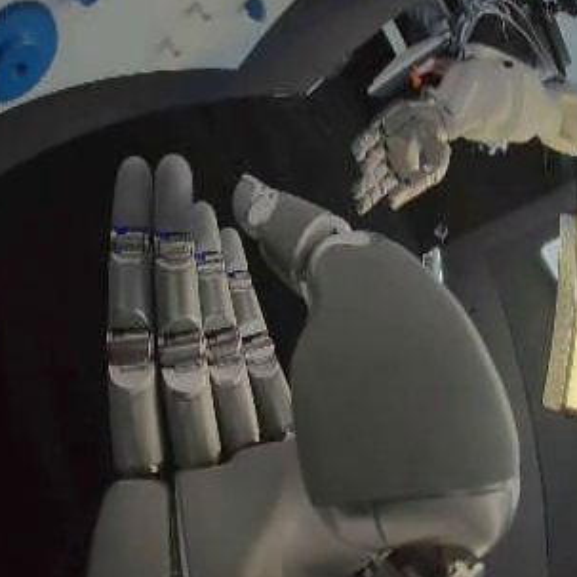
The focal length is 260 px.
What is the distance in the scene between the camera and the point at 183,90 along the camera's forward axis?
30.1cm

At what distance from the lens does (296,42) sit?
1.233 feet

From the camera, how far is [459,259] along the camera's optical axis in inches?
85.50

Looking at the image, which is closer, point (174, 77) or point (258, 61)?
point (174, 77)

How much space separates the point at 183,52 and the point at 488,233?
281.7cm

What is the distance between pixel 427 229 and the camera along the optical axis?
2563mm

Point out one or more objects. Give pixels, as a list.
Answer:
- disc (12, 48)

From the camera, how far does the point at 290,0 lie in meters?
0.25

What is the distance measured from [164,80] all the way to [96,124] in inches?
3.58

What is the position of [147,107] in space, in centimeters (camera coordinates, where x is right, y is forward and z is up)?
(-18.4, 27.5, 18.6)

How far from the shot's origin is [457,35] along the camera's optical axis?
0.87 meters

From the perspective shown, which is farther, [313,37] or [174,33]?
[313,37]

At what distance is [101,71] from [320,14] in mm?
336

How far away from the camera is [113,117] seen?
0.777 feet

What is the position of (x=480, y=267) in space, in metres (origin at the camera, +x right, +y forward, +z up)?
(1.754, 1.944, 0.156)

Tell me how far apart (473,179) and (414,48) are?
61.33 inches

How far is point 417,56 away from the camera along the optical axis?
1133mm

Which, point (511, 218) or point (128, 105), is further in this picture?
point (511, 218)
